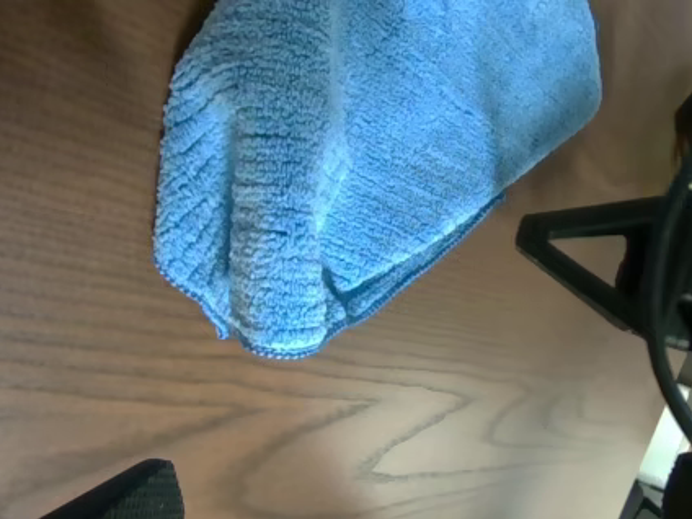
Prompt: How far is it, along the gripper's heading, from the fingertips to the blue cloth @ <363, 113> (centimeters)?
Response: 16.7 centimeters

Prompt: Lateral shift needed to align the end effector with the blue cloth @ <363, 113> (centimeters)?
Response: left 2.1 centimeters

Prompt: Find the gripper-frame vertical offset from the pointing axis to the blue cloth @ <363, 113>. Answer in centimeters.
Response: up 4.2 centimeters

